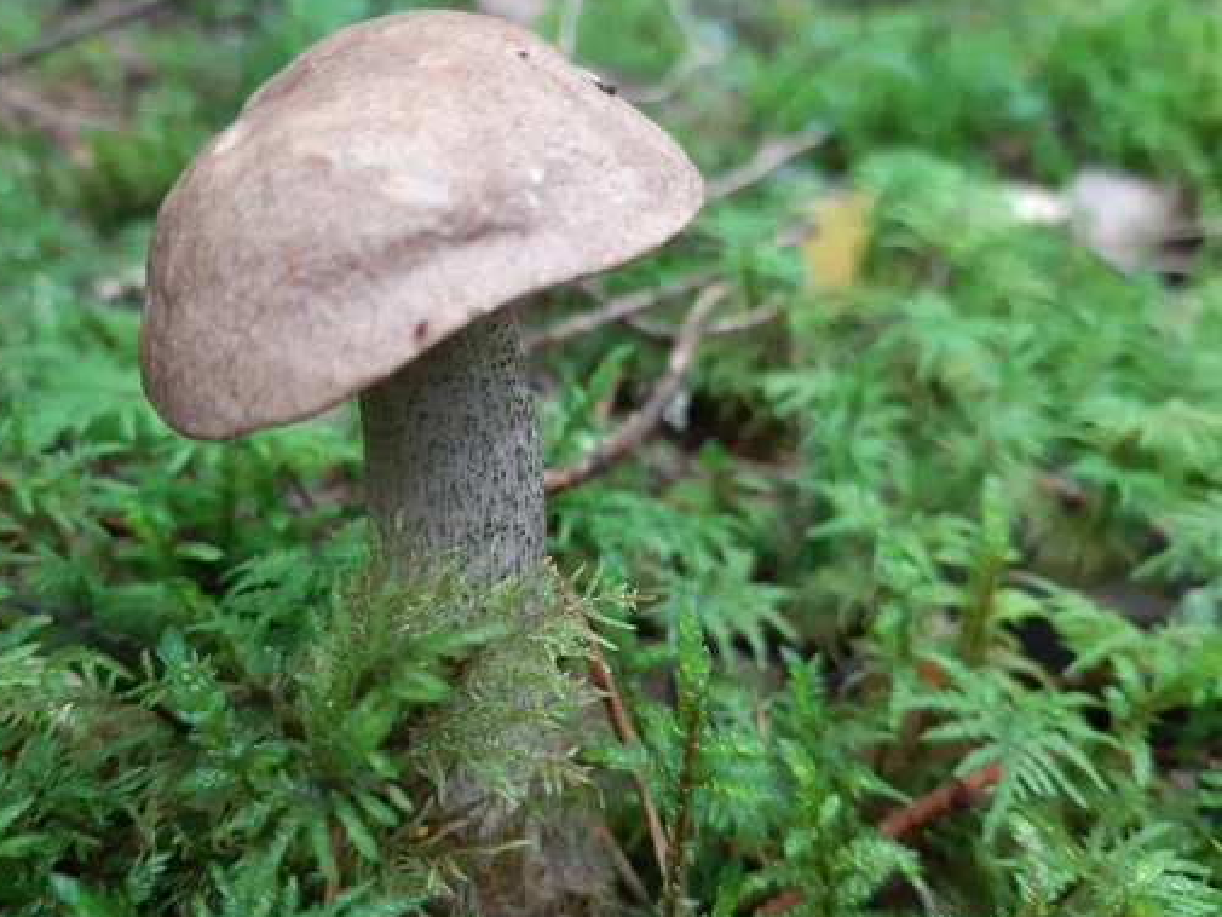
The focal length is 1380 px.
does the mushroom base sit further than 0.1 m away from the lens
Yes.
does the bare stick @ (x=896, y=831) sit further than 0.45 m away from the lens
No.
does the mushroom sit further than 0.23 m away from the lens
No.
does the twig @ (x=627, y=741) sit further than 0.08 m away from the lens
Yes.
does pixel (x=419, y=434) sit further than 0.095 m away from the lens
Yes.
